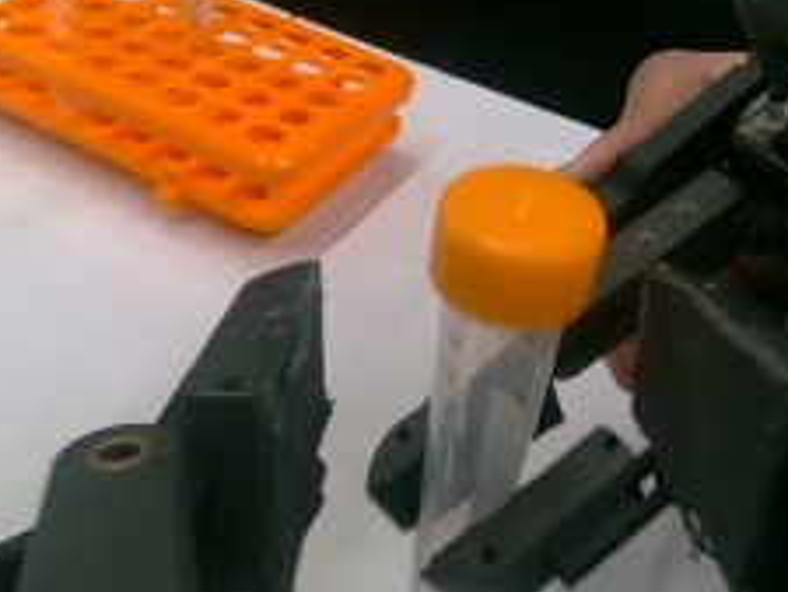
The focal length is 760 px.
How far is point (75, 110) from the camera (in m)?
0.354
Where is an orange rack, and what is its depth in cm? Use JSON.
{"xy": [239, 110], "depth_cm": 32.7}
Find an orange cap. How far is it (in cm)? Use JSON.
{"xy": [523, 222], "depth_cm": 9.1}
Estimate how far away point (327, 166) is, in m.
0.355
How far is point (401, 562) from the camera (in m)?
0.238
